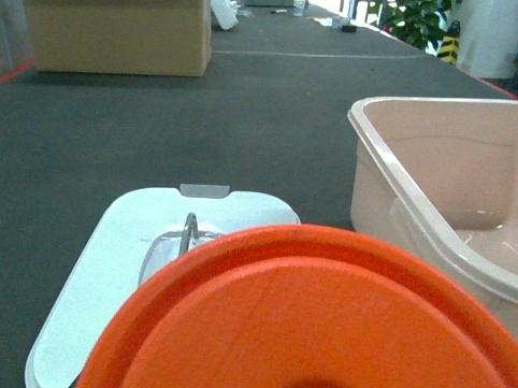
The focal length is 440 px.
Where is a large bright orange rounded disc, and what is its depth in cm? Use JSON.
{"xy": [314, 360], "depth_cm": 7.2}
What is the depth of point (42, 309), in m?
0.405
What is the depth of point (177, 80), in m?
1.125
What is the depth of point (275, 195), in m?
0.603
